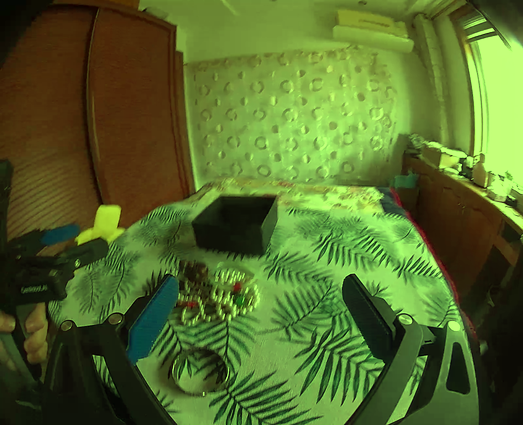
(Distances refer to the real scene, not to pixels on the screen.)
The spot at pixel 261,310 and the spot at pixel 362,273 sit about 16.0 centimetres from each other.
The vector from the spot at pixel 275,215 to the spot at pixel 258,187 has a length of 116.0 centimetres.
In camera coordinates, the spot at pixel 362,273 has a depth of 27.0 centimetres.
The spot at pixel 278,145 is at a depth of 209.3 centimetres.
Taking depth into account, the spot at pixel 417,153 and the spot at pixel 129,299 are 232.6 centimetres apart.
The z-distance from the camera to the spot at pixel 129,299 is 24.6 centimetres.
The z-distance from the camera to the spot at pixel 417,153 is 149.3 centimetres.
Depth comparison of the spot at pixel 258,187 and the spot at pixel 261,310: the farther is the spot at pixel 258,187.
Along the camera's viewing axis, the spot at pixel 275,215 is 40.0 centimetres out.
